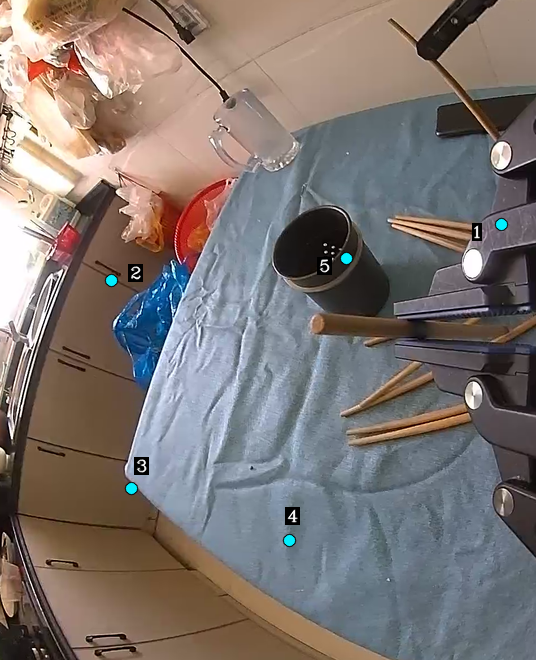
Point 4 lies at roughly 11.9 inches from the camera.
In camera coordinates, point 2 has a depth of 53.2 inches.
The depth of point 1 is 2.2 inches.
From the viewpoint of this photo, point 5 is 11.0 inches away.
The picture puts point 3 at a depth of 56.5 inches.
